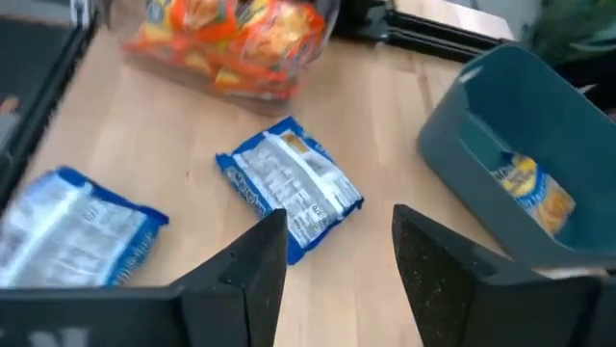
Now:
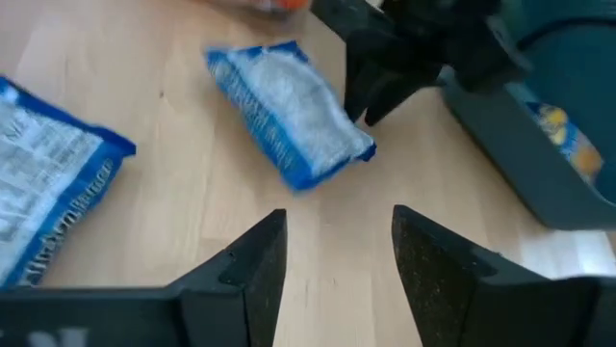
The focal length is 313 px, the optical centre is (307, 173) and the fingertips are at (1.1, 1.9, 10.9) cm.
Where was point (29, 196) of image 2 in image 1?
[99, 259]
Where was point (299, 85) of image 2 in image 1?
[296, 156]
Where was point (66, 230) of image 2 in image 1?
[123, 284]
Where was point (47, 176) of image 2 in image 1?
[110, 245]
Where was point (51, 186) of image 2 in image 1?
[113, 252]
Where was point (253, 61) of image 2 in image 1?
[256, 148]
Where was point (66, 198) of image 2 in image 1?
[122, 259]
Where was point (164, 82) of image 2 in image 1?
[189, 163]
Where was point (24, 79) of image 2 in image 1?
[95, 175]
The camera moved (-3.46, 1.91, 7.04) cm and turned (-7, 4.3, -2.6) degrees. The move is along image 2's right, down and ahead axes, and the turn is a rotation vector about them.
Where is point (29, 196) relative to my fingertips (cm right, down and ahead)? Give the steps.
Same point in image 1: (99, 259)
Lens distortion: small
Without the rotation = (99, 259) rotated by (7, -4.3, 2.6) degrees = (66, 212)
Shift in x = 66 − 29 = 37 px
Pixels from centre = 66 − 307 = -241 px
Depth = (focal length × move right − pixels from centre × move ahead) ÷ shift = (313 × (-3.46) − (-241) × 7.04) ÷ 37 = (-1082.98 − (-1696.64)) ÷ 37 = 613.66 ÷ 37 = 16.6 cm
Right of the camera ≈ -14.9 cm
Down from the camera ≈ 1.2 cm
Offset = (right, down, depth) − fingertips = (-14.9, 1.2, 16.6) − (1.1, 1.9, 10.9) = (-16.0, -0.7, 5.7) cm
Between the fingers? no
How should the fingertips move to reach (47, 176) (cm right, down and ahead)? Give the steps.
Same point in image 1: (110, 245)
Lens distortion: small
Without the rotation = (110, 245) rotated by (7, -4.3, 2.6) degrees = (77, 199)
Shift in x = 77 − 47 = 30 px
Pixels from centre = 77 − 307 = -230 px
Depth = (focal length × move right − pixels from centre × move ahead) ÷ shift = (313 × (-3.46) − (-230) × 7.04) ÷ 30 = (-1082.98 − (-1619.2)) ÷ 30 = 536.22 ÷ 30 = 17.9 cm
Right of the camera = (x − centre x) × depth ÷ focal length = (47 − 307) × 17.9 ÷ 313 = -14.9 cm
Down from the camera = (y − centre y) × depth ÷ focal length = (176 − 173) × 17.9 ÷ 313 = 0.2 cm
Offset = (right, down, depth) − fingertips = (-14.9, 0.2, 17.9) − (1.1, 1.9, 10.9) = (-16.0, -1.7, 7.0) cm
Between the fingers? no
